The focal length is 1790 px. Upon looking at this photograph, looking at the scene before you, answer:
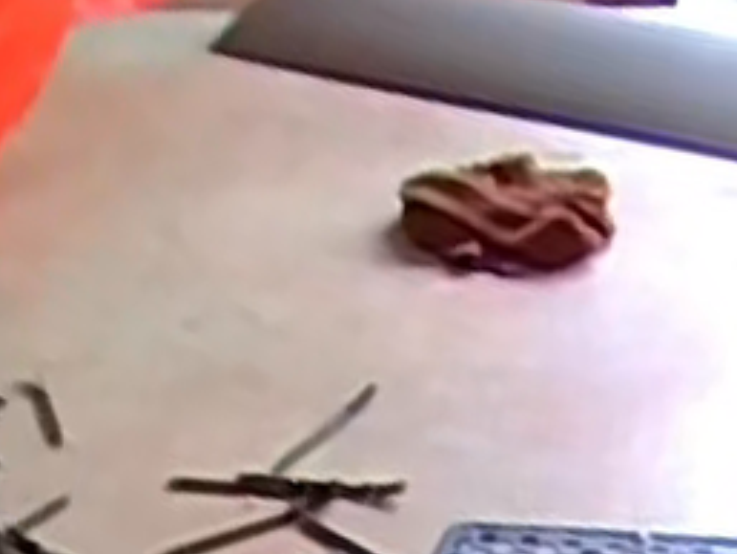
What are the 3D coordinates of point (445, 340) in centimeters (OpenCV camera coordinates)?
(4.4, 3.6, 101.5)

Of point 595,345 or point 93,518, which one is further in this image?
point 595,345

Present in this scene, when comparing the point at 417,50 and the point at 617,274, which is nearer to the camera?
the point at 617,274

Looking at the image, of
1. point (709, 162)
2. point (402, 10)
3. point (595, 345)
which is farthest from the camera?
point (402, 10)

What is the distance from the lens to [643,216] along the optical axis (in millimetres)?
1139

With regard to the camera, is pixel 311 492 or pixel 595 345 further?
pixel 595 345

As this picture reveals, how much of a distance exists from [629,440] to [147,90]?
0.561 m

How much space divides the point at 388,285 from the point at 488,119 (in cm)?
21.6

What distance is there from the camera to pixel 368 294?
1.075m

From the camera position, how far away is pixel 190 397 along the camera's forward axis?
3.275 feet

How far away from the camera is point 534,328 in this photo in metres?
1.026

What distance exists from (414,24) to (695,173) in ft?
0.847

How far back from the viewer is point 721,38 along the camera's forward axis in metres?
1.362

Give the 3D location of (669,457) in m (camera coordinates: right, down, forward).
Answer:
(0.158, 0.095, 0.926)

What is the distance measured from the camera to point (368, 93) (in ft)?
4.323

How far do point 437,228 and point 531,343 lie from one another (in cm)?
12.6

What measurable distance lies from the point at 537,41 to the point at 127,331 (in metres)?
0.445

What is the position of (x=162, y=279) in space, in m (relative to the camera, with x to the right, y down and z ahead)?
(-0.126, 0.002, 1.109)

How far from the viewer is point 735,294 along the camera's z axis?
3.760 feet

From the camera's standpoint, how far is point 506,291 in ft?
3.484

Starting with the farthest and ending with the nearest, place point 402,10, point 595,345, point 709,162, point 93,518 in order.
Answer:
point 402,10 → point 709,162 → point 595,345 → point 93,518

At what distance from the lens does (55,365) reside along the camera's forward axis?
1032mm

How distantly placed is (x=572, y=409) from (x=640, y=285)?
0.173m
